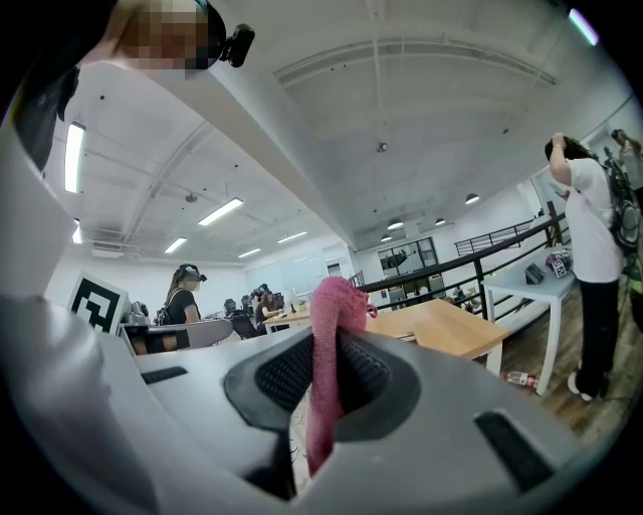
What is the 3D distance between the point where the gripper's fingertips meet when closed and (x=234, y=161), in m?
3.41

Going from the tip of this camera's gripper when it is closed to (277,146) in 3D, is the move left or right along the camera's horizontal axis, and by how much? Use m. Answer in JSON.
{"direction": "left", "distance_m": 0.344}

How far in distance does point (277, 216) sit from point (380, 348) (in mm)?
5371

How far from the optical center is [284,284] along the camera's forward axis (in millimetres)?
6020

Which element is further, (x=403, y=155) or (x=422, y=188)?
(x=422, y=188)

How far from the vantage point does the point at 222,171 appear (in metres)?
2.50

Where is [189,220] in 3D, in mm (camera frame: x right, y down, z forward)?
(-3960, -942, 3475)

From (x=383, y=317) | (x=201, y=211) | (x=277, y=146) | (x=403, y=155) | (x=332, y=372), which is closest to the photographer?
(x=332, y=372)

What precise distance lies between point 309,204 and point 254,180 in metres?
2.06

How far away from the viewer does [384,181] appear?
3833mm

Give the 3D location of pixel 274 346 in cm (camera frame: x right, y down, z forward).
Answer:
(-2.7, 4.9, 7.0)

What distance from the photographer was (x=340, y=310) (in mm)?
101

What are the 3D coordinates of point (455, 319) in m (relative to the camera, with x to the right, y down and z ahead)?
(0.734, 0.374, 0.655)

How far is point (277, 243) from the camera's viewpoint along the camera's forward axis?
6376mm

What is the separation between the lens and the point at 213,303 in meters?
4.93

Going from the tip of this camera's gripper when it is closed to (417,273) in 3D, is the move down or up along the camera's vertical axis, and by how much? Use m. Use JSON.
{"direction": "down", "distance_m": 0.126}

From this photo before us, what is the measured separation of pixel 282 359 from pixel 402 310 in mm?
1304

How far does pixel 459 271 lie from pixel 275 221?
25.812 feet

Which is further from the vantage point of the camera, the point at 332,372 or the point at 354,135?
the point at 354,135

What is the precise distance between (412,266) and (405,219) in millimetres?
2009

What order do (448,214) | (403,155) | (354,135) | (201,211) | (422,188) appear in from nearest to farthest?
(354,135) → (403,155) → (201,211) → (422,188) → (448,214)

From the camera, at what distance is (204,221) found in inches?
104.70

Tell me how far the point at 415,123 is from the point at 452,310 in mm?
3239

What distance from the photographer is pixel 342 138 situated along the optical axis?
7.767 feet

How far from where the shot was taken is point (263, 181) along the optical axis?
3243mm

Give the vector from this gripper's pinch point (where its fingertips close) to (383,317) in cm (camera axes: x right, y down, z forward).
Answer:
(46.5, 45.5, 99.4)

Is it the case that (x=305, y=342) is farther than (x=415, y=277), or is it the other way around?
(x=415, y=277)
